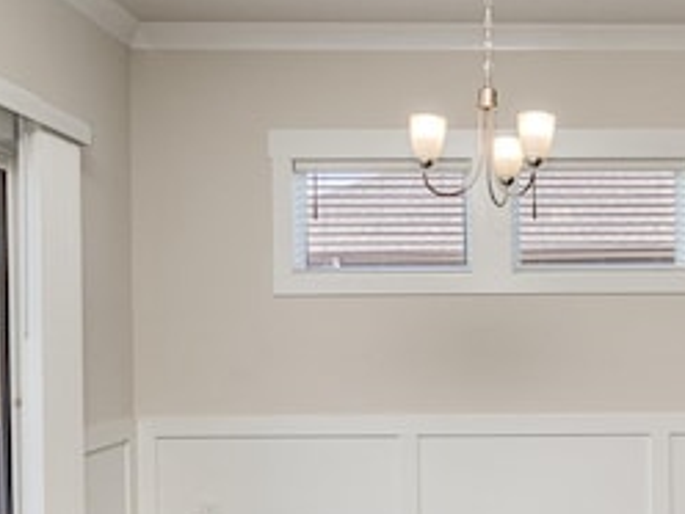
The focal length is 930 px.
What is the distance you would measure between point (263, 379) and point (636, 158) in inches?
81.5

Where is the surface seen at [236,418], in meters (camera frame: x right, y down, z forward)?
(-0.49, 0.78, 4.52)

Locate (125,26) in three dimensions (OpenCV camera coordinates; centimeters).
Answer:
(-95, -103, 458)

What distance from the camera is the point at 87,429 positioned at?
4.08 metres

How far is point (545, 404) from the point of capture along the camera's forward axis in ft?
14.1

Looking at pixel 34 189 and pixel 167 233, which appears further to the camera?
pixel 167 233

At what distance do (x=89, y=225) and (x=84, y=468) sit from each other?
104 centimetres

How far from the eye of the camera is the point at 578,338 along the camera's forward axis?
4.30 metres

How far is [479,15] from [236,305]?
69.4 inches

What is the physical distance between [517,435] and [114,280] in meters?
1.99

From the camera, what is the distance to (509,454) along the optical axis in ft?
14.1

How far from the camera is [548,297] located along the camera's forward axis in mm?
4337

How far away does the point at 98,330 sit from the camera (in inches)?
168

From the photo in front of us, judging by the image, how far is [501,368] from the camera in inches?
171

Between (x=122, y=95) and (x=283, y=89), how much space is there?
731 mm

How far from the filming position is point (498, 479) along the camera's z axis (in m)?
4.30

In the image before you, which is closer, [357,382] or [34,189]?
[34,189]

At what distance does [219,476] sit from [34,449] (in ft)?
3.61

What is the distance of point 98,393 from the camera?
423 cm

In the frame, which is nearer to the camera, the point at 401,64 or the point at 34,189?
the point at 34,189

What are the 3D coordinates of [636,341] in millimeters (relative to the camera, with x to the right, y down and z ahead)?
(1400, 397, 4251)
